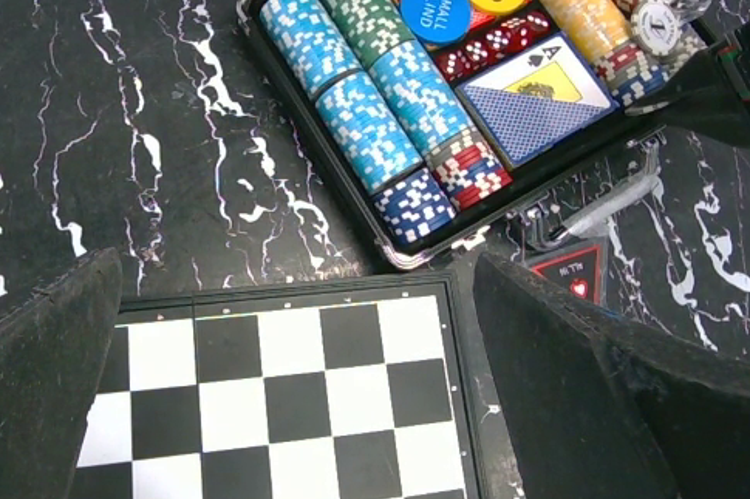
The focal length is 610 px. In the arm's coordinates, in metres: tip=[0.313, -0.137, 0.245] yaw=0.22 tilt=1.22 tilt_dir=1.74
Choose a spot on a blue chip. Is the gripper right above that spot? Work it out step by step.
Blue chip: at (436, 11)
Spot straight below the gripper: (252, 346)
Offset right in the picture: about 0.116 m
Offset up in the picture: about 0.221 m
Picture right, in the arm's axes = (cos(yaw), sin(yaw)) = (cos(0.22), sin(0.22)) = (0.976, 0.218)
Picture up, in the arm's axes = (-sin(yaw), cos(yaw)) = (-0.218, 0.976)
Move = offset right * picture right + offset up * picture up = 0.116 * (0.976, 0.218) + 0.221 * (-0.218, 0.976) = (0.065, 0.241) m
Goal = tip + move = (0.313, -0.137) + (0.065, 0.241) = (0.378, 0.104) m
Length of the move = sqrt(0.065^2 + 0.241^2) = 0.250 m
Lined up (within 0.02 m)? 0.250 >= 0.02, so no
